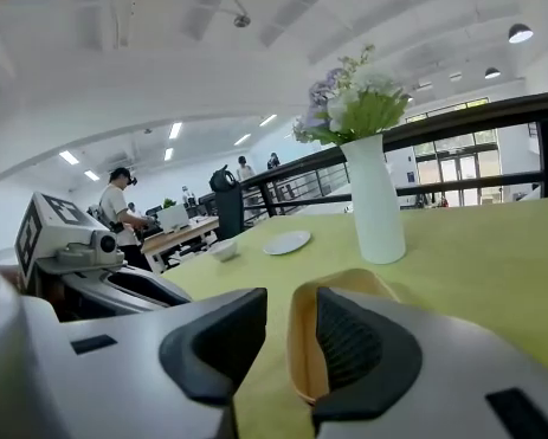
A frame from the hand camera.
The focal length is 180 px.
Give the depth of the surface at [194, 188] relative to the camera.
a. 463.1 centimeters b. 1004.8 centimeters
a. 463.1 centimeters

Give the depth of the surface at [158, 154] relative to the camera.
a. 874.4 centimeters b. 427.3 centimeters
b. 427.3 centimeters

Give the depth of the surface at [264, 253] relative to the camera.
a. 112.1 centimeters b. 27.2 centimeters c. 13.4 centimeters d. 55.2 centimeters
d. 55.2 centimeters

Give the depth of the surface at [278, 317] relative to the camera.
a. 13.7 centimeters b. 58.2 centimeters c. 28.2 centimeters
c. 28.2 centimeters

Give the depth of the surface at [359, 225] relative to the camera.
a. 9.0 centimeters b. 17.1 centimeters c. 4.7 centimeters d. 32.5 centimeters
d. 32.5 centimeters

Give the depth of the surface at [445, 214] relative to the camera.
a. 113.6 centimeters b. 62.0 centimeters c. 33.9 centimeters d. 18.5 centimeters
c. 33.9 centimeters

